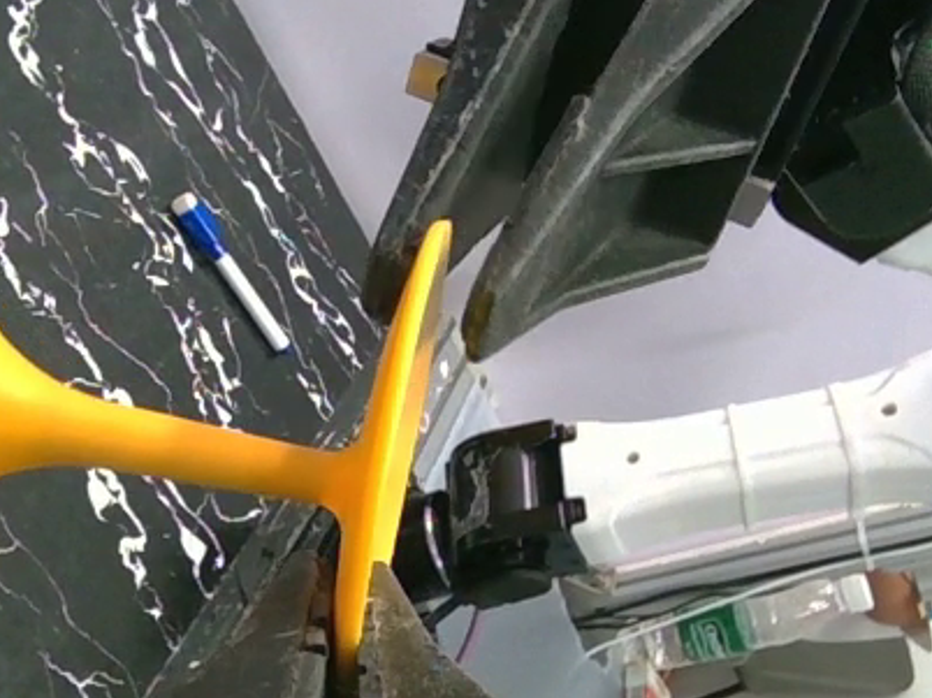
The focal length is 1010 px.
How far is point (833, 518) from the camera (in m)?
0.787
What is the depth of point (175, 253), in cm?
55.4
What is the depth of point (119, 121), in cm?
54.6
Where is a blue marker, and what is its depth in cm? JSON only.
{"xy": [198, 228], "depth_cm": 56.5}
